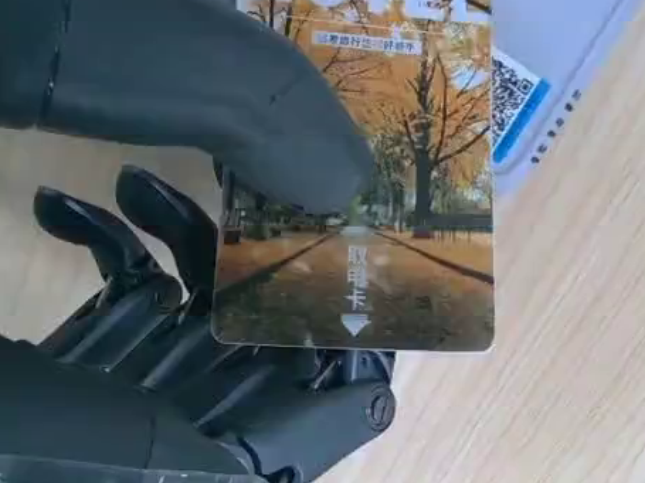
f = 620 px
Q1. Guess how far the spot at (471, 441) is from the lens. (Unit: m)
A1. Approx. 0.218 meters.

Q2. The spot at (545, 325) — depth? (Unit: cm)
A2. Approx. 20.3 centimeters.

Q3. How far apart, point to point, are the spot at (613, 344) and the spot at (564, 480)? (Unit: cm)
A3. Approx. 6.2 centimeters.

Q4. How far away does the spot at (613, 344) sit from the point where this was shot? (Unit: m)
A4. Approx. 0.210 meters.

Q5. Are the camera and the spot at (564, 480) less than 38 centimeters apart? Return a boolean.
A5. True

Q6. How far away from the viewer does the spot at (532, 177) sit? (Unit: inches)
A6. Approx. 7.2 inches.

